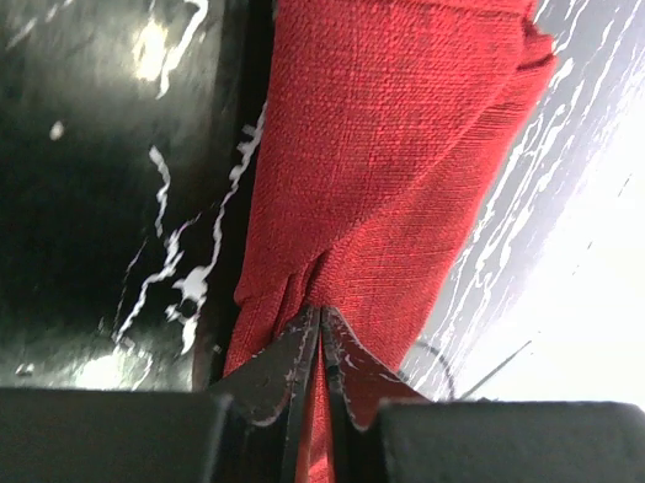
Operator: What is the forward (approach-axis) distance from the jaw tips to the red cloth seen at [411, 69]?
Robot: Still 1.7 centimetres.
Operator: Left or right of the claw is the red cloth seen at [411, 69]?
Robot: For the red cloth seen at [411, 69], it's right.
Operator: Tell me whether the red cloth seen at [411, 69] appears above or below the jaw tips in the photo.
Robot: In the photo, the red cloth seen at [411, 69] is above the jaw tips.
